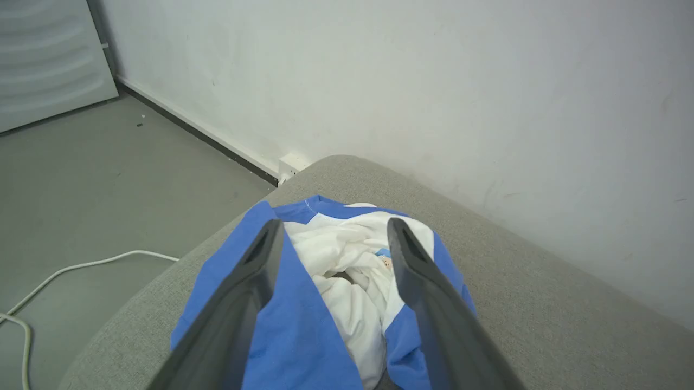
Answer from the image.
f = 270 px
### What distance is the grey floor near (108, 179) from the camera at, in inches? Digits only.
32.2

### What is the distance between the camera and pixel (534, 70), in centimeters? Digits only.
40.2

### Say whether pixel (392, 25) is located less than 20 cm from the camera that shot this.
no

